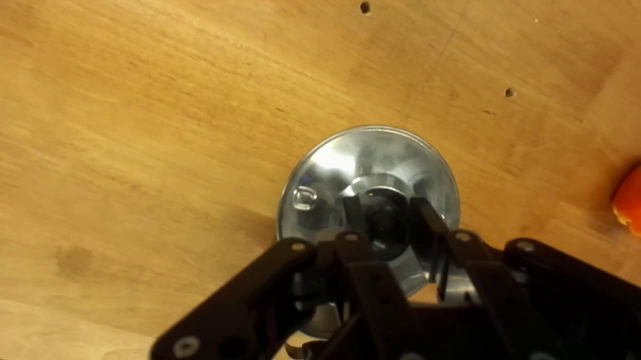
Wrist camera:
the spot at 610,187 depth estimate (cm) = 40
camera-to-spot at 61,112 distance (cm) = 30
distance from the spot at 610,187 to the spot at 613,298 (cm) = 39
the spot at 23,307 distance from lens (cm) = 35
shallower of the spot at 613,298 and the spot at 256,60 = spot at 613,298
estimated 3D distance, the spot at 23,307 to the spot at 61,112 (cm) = 19
